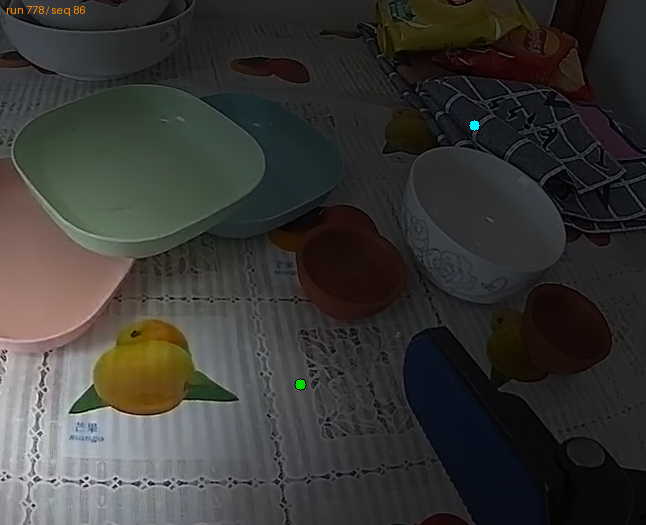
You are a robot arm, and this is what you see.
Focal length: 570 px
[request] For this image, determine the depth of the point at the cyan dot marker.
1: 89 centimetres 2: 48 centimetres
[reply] 2
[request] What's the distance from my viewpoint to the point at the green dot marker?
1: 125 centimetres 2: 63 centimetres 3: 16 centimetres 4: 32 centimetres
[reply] 4
